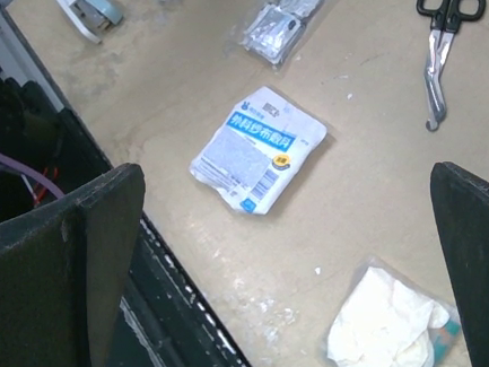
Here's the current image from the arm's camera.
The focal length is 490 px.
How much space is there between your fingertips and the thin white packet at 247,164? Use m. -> 0.323m
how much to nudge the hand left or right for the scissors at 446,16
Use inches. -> right: 5.9in
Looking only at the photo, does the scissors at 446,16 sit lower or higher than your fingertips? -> higher
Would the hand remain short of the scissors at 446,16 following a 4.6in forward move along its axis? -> yes
